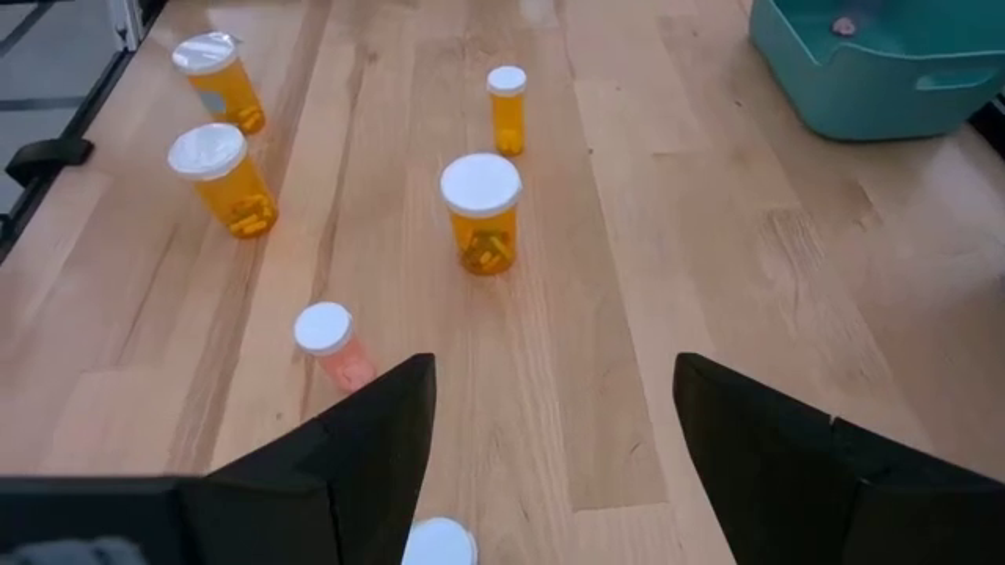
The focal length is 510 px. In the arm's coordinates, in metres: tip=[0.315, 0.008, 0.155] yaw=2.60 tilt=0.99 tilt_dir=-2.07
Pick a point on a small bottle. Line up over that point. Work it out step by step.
Small bottle: at (322, 328)
Where the gripper would land: (548, 526)
Error right in the picture ≈ -0.104 m
Error up in the picture ≈ 0.075 m
Picture right, in the arm's axes = (cos(yaw), sin(yaw)) = (cos(2.60), sin(2.60)) = (-0.857, 0.516)
Picture up, in the arm's axes = (-sin(yaw), cos(yaw)) = (-0.516, -0.857)
Move = error right · picture right + error up · picture up = -0.104 · (-0.857, 0.516) + 0.075 · (-0.516, -0.857) = (0.050, -0.118) m
Goal = tip + move = (0.315, 0.008) + (0.050, -0.118) = (0.365, -0.110) m
Distance to move = √(0.050² + (-0.118)²) = 0.128 m
Lined up already (within 0.02 m)? 0.128 ≥ 0.02, so no
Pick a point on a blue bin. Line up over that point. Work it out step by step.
Blue bin: at (891, 83)
Where the gripper would land: (548, 526)
Error right in the picture ≈ 0.238 m
Error up in the picture ≈ 0.254 m
Picture right, in the arm's axes = (cos(yaw), sin(yaw)) = (cos(2.60), sin(2.60)) = (-0.857, 0.516)
Picture up, in the arm's axes = (-sin(yaw), cos(yaw)) = (-0.516, -0.857)
Move = error right · picture right + error up · picture up = 0.238 · (-0.857, 0.516) + 0.254 · (-0.516, -0.857) = (-0.335, -0.095) m
Goal = tip + move = (0.315, 0.008) + (-0.335, -0.095) = (-0.020, -0.087) m
Distance to move = √((-0.335)² + (-0.095)²) = 0.348 m
Lined up already (within 0.02 m)? 0.348 ≥ 0.02, so no
